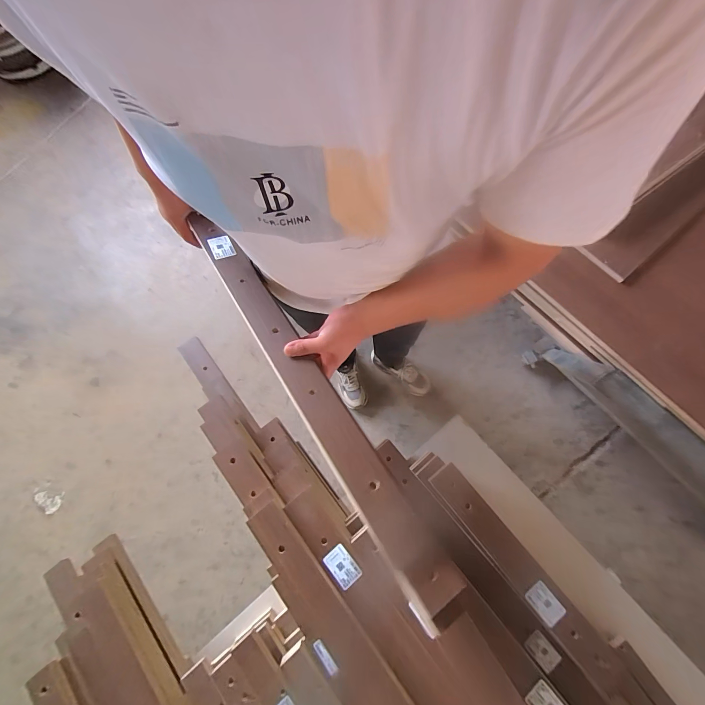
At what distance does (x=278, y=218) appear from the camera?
0.951ft

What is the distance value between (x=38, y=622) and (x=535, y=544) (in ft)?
4.987

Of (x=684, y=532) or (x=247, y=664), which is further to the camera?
(x=684, y=532)

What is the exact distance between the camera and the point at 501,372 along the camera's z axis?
58.32 inches

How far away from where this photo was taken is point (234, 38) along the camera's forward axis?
17.5 centimetres

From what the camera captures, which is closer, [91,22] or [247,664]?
[91,22]

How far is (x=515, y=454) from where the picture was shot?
137.2cm

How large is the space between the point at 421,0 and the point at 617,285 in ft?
3.633

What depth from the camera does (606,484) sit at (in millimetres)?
1330

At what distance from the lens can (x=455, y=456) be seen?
788 mm

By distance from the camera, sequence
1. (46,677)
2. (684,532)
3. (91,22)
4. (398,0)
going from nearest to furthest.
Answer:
(398,0)
(91,22)
(46,677)
(684,532)

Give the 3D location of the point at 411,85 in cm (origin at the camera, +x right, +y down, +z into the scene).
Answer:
(3.2, -14.4, 17.9)

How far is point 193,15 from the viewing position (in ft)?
0.561

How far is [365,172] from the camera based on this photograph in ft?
0.748

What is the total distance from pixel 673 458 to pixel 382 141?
4.600ft

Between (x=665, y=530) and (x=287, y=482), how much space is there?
56.91 inches

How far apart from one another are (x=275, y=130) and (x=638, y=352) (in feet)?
3.507

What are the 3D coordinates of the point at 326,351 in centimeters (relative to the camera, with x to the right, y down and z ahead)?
(-4.2, -0.2, 53.1)

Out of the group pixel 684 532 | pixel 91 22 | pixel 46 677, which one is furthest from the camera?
pixel 684 532

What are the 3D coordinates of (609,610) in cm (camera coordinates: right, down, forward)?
(52.2, 52.4, 67.5)

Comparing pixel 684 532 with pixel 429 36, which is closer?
pixel 429 36

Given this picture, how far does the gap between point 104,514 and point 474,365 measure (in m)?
1.585

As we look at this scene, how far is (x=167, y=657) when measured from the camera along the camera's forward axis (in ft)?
2.049
